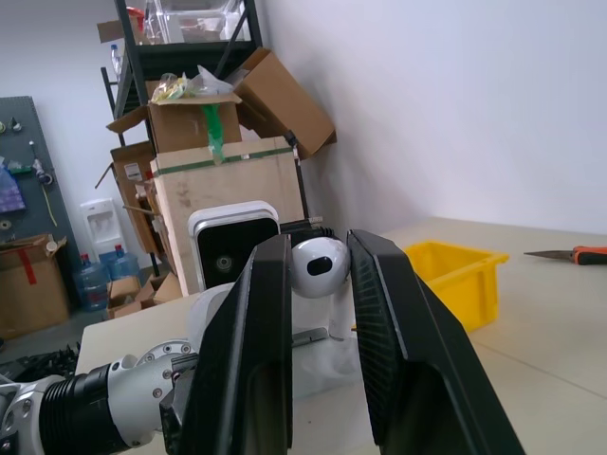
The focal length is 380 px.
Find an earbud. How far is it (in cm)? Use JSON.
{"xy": [318, 268], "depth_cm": 9.3}
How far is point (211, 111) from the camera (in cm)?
101.1
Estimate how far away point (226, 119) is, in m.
1.04
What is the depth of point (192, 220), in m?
0.20
